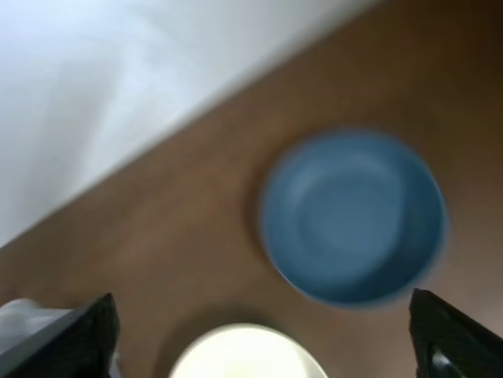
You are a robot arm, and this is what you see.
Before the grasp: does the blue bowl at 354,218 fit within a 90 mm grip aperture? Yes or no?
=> No.
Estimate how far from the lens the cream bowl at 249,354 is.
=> 417 mm.
